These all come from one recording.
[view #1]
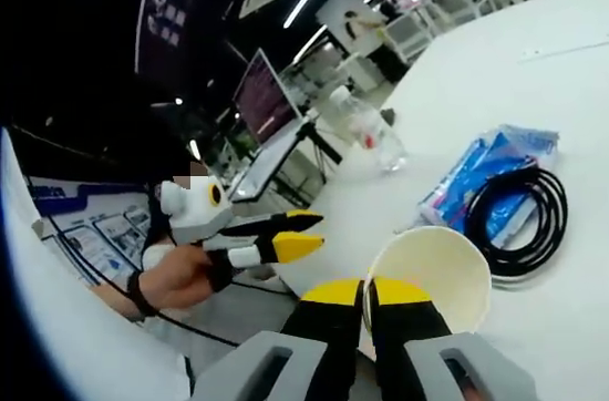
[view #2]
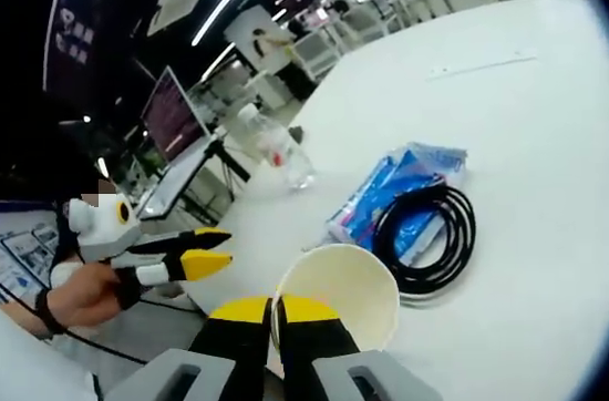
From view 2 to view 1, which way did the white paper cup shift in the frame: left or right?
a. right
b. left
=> a
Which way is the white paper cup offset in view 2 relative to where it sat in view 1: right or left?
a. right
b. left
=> b
